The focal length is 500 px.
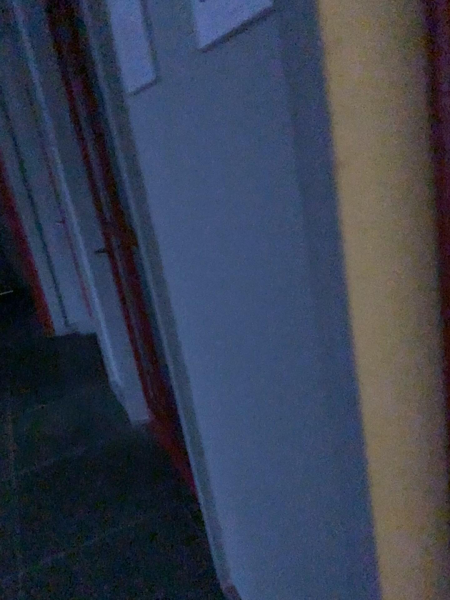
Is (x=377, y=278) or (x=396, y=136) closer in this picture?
(x=396, y=136)

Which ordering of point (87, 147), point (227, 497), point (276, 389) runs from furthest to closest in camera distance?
point (87, 147), point (227, 497), point (276, 389)

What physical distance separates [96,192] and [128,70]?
1.15 m

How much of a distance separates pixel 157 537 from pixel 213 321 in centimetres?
125

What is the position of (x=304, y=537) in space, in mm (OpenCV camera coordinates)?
(142, 428, 879)

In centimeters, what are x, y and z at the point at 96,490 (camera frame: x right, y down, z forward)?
(-57, 87, 222)

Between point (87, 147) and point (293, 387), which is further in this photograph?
point (87, 147)

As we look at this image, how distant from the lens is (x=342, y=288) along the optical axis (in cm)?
50

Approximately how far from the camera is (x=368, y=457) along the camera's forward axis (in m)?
0.55

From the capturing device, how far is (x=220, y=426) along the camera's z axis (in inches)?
47.3

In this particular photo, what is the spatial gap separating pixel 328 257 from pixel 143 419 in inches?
93.8

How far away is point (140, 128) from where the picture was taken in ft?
3.57

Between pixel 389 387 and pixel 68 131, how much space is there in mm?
2081

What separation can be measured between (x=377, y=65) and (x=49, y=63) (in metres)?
2.14

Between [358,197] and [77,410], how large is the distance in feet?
9.25

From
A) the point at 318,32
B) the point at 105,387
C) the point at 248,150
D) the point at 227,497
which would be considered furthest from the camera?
the point at 105,387

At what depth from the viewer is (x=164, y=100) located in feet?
3.02

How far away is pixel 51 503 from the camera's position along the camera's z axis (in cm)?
218

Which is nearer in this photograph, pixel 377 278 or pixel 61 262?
pixel 377 278

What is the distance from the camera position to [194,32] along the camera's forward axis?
0.73 meters

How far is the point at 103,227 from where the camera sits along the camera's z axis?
2.24 metres

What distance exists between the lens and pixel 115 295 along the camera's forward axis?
2412 millimetres

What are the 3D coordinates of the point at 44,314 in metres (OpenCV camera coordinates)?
(-1.60, 0.18, 4.45)
